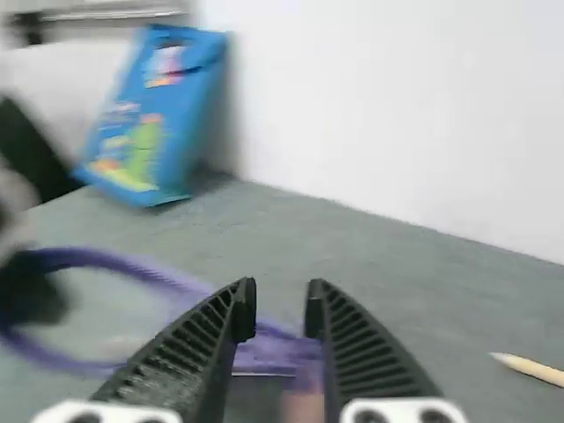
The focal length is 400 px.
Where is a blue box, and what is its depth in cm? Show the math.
Pixel: (159, 115)
Opposite edges: (126, 201), (179, 26)
Apparent span = √((179 − 126)² + (201 − 26)²) = 183 px
Physical span ≈ 27.5 cm
Distance = focal length × physical span / apparent span = 400 × 27.5 / 183 = 60.1 cm
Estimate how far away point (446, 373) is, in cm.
30.8
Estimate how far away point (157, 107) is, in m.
0.570
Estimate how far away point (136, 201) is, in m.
0.547
